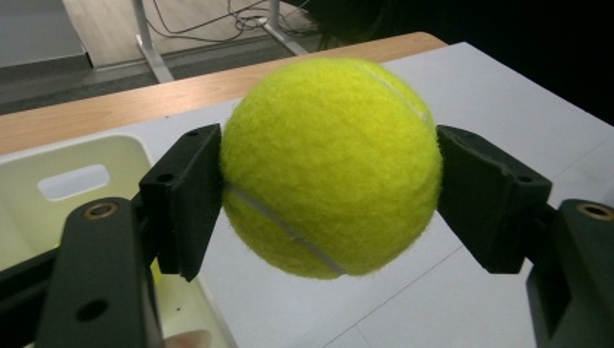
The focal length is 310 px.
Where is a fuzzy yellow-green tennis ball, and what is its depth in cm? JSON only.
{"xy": [330, 157], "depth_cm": 7.8}
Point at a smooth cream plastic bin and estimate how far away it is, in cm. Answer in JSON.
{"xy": [107, 166], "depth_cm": 22.4}
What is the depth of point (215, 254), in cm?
26.3
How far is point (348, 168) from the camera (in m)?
0.078
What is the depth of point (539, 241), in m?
0.074
